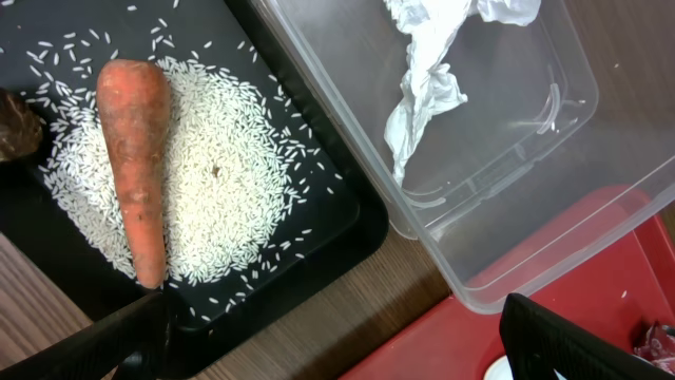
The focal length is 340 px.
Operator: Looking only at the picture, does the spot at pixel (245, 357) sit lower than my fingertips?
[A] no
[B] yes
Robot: [B] yes
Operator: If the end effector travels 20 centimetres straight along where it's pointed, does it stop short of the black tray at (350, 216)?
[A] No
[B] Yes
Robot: [A] No
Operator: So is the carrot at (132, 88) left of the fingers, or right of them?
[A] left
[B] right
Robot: [A] left
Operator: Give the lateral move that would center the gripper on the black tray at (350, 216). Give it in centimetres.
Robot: Right 1.0 centimetres
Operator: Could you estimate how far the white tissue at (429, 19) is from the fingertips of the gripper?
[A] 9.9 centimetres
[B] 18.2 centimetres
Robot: [B] 18.2 centimetres
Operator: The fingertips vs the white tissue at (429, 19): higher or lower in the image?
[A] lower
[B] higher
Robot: [A] lower
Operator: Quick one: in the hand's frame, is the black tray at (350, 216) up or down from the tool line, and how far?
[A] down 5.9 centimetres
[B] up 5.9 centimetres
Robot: [A] down 5.9 centimetres
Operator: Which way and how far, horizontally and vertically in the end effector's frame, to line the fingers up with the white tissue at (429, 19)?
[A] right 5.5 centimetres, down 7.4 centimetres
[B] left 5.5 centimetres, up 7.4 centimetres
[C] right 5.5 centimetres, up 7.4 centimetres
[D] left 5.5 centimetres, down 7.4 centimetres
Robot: [C] right 5.5 centimetres, up 7.4 centimetres
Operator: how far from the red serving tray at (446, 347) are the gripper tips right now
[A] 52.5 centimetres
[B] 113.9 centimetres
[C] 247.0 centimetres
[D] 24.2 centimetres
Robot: [D] 24.2 centimetres
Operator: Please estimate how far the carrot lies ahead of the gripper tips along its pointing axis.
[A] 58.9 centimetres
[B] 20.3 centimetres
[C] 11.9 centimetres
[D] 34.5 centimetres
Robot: [C] 11.9 centimetres
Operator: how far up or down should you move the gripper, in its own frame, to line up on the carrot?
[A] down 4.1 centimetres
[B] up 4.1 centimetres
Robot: [B] up 4.1 centimetres
